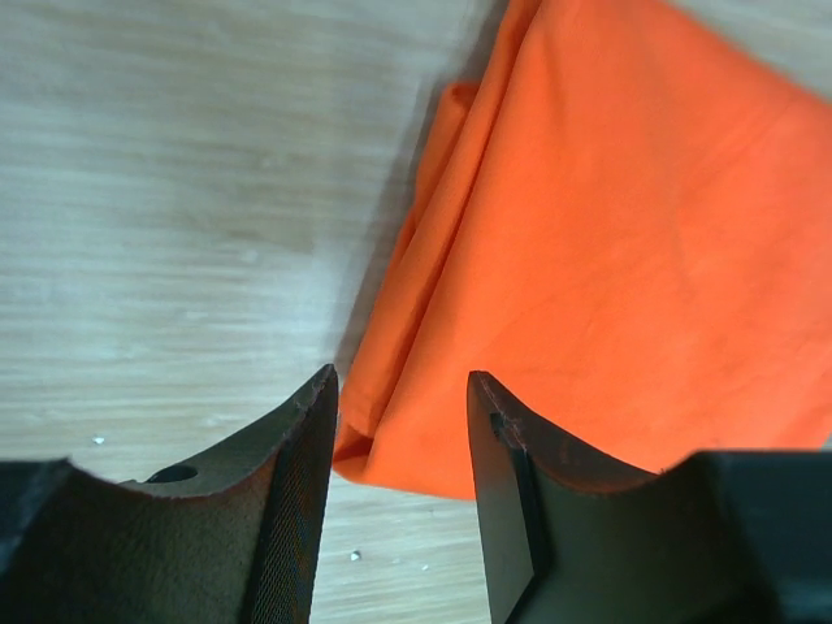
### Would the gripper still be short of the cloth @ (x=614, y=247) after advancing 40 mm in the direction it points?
Yes.

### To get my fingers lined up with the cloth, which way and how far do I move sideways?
Maybe 81 mm to the right.

